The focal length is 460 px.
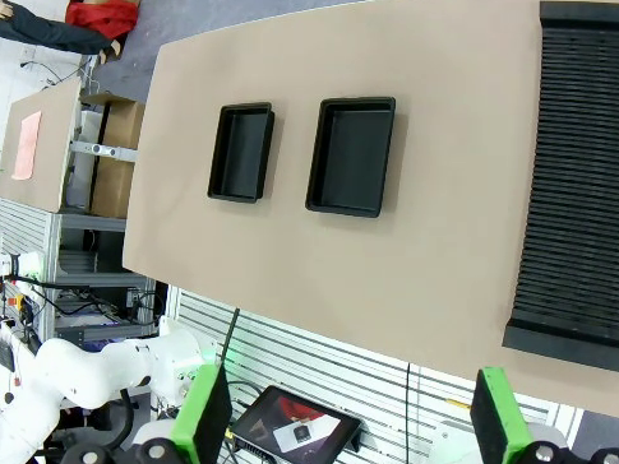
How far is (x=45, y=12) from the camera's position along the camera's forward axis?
2.889 metres

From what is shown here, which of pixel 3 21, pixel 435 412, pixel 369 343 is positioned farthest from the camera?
pixel 3 21

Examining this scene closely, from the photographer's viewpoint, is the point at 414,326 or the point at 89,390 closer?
the point at 414,326

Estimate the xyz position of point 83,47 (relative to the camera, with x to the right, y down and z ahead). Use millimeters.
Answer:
(-1634, -1322, 2829)

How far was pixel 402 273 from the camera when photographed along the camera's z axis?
67.9 cm

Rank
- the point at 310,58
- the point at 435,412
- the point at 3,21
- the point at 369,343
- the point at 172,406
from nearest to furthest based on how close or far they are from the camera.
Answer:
the point at 369,343 < the point at 435,412 < the point at 310,58 < the point at 172,406 < the point at 3,21

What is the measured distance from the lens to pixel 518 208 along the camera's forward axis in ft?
1.907

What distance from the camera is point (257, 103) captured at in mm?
843

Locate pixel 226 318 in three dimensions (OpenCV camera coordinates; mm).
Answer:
(-204, 208, 1091)

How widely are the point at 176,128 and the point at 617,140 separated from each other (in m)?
0.904

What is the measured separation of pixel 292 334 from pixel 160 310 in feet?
5.350

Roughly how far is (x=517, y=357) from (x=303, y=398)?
511mm

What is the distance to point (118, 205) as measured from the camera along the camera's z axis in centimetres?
211.6

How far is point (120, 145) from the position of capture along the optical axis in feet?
6.948

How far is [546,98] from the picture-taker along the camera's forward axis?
54.1 cm

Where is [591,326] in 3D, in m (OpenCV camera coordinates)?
(0.352, 0.118, 0.488)

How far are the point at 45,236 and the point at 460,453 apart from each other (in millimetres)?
1874

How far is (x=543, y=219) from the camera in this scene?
0.539 metres

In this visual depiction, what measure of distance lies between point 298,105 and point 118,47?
2.697m

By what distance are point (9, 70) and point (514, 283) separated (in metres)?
3.613

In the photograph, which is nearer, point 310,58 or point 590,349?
point 590,349

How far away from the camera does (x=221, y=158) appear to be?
2.991 feet

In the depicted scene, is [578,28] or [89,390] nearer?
[578,28]
